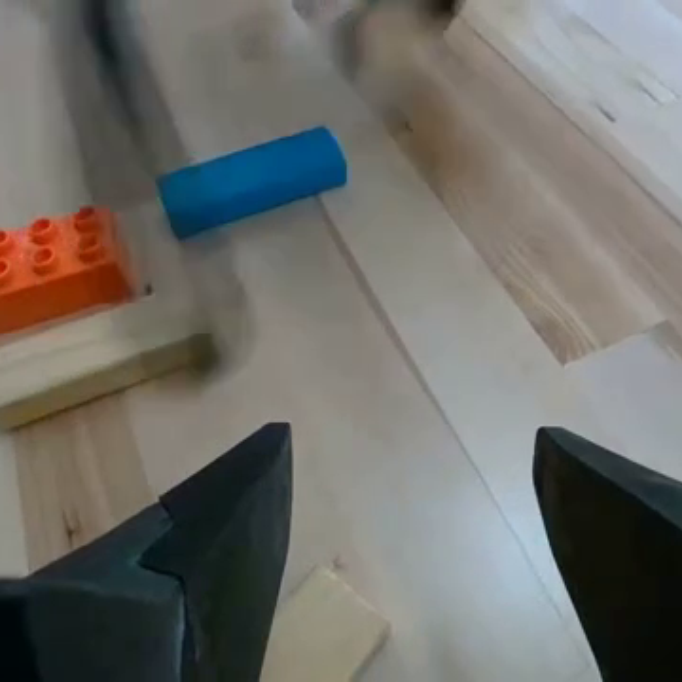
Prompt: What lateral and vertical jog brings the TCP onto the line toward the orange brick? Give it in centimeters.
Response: 12.4 cm left and 0.4 cm up, then it's aligned.

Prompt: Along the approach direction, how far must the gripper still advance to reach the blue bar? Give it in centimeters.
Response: Approx. 16.3 cm.

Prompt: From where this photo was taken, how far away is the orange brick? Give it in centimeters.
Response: Somewhere near 21.6 cm.

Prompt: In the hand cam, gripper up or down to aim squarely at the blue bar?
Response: Up, toward the blue bar.

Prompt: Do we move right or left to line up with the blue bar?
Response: Left, I think.

